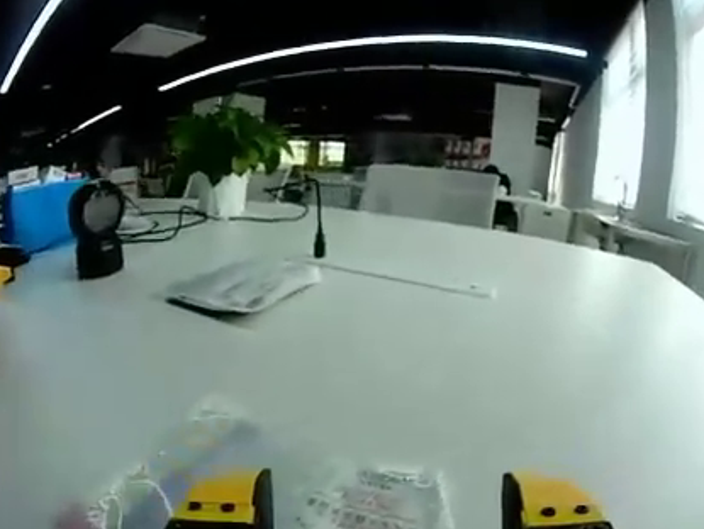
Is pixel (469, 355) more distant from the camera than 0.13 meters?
yes
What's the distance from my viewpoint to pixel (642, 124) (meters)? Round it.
Estimated at 1.93 meters.
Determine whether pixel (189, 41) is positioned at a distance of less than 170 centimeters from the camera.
no
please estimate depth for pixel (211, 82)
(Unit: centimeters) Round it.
489 centimeters or so.
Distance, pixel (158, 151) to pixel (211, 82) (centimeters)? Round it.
It comes to 137 centimeters.
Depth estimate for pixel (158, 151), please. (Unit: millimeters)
Looks like 5086 millimeters.
